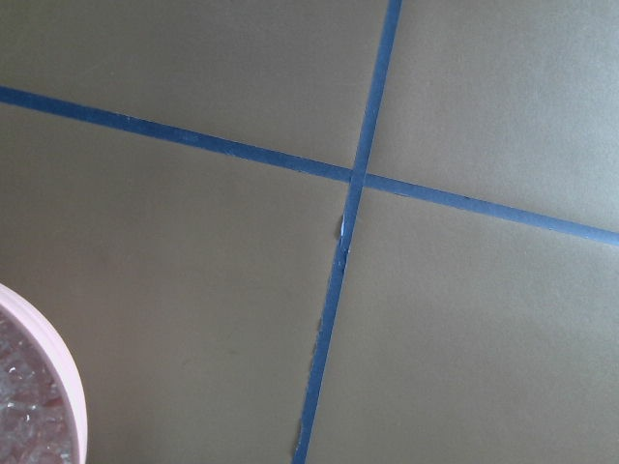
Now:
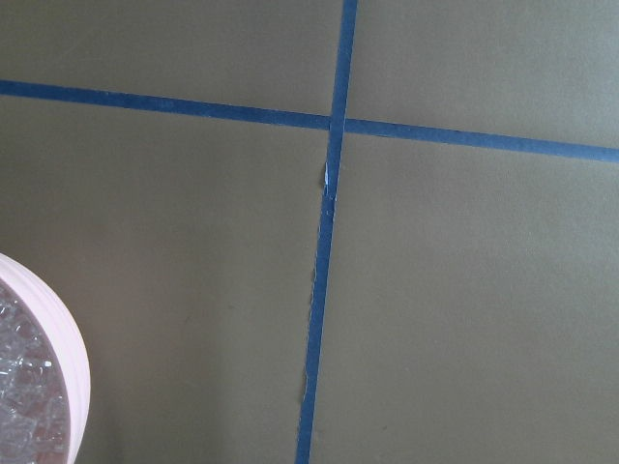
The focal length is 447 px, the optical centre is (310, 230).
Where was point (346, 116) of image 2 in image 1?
[367, 171]
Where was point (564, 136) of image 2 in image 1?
[557, 213]
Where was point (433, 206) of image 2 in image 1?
[438, 266]
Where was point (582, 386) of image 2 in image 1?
[553, 445]
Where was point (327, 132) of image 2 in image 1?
[347, 185]
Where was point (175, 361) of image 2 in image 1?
[167, 405]
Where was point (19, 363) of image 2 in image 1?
[7, 406]
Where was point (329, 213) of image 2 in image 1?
[341, 264]
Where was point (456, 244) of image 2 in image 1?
[455, 304]
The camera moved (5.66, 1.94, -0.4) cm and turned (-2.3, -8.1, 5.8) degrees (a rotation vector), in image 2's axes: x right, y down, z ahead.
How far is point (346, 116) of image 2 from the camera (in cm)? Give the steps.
Same point in image 1: (367, 171)
Lens distortion: small
With the camera's turn undone = (367, 171) rotated by (2.3, 8.1, -5.8) degrees = (426, 142)
Disparity in x = 426 - 346 = 80 px
Pixels from centre = 426 - 310 = 116 px
Depth = (focal length * move right - pixels from centre * move ahead) / disparity = (447 * 5.66 - 116 * (-0.4)) / 80 = (2530.02 - (-46.4)) / 80 = 2576.42 / 80 = 32.2 cm
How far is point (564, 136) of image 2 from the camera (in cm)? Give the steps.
Same point in image 1: (557, 213)
Lens distortion: small
With the camera's turn undone = (557, 213) rotated by (2.3, 8.1, -5.8) degrees = (644, 162)
Disparity in x = 644 - 564 = 80 px
Pixels from centre = 644 - 310 = 334 px
Depth = (focal length * move right - pixels from centre * move ahead) / disparity = (447 * 5.66 - 334 * (-0.4)) / 80 = (2530.02 - (-133.6)) / 80 = 2663.62 / 80 = 33.3 cm
